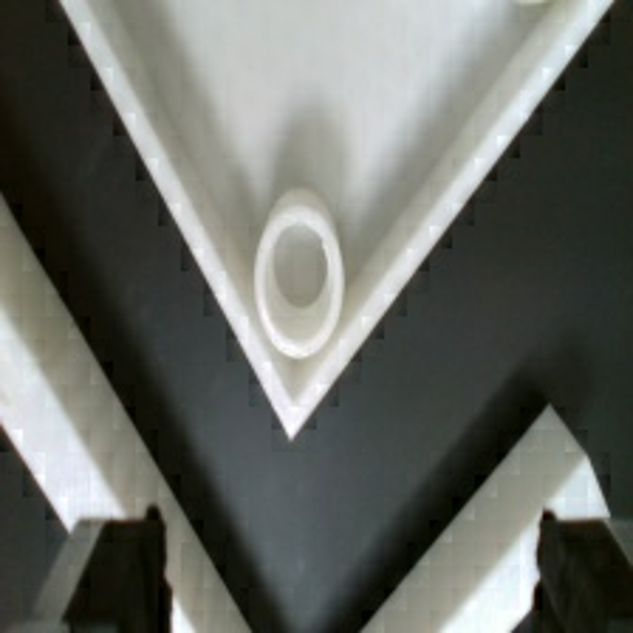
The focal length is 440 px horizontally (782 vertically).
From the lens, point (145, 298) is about 19.2 centimeters away.
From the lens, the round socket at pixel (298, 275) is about 19.1 centimeters away.
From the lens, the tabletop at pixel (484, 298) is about 19.8 centimeters away.
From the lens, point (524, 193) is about 19.1 centimeters away.
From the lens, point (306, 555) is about 21.5 centimeters away.
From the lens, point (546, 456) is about 19.0 centimeters away.
